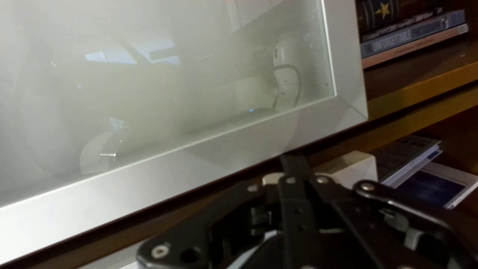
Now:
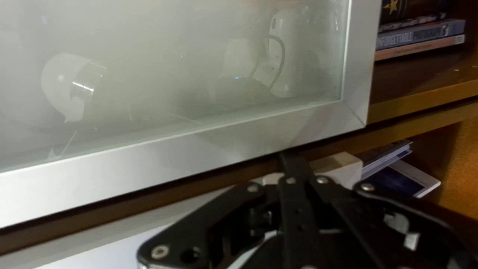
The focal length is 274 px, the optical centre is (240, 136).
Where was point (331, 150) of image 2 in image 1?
[340, 149]
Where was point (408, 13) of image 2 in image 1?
[403, 14]
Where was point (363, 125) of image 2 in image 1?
[366, 118]
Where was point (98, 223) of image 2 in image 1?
[113, 249]
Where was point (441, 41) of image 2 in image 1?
[443, 34]
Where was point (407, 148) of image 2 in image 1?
[436, 148]
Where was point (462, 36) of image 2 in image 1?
[464, 25]
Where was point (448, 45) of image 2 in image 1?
[452, 36]
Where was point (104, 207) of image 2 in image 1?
[117, 231]
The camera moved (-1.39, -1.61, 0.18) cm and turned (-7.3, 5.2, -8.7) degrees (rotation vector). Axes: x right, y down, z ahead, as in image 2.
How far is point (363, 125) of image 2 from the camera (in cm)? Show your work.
Match in image 1: (366, 118)
Lens distortion: small
Without the rotation = (366, 118) rotated by (7.3, -5.2, 8.7) degrees = (342, 101)
Shift in y = 101 - 125 = -24 px
Pixels from centre = 101 - 136 = -35 px
Depth = (focal length * move down - pixels from centre * move ahead) / shift = (274 * (-1.61) - (-35) * 0.18) / (-24) = (-441.14 - (-6.3)) / (-24) = -434.84 / (-24) = 18.1 cm
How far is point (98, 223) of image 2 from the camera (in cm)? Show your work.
Match in image 1: (113, 249)
Lens distortion: small
Without the rotation = (113, 249) rotated by (7.3, -5.2, 8.7) degrees = (74, 192)
Shift in y = 192 - 223 = -31 px
Pixels from centre = 192 - 136 = 56 px
Depth = (focal length * move down - pixels from centre * move ahead) / shift = (274 * (-1.61) - 56 * 0.18) / (-31) = (-441.14 - 10.08) / (-31) = -451.22 / (-31) = 14.6 cm
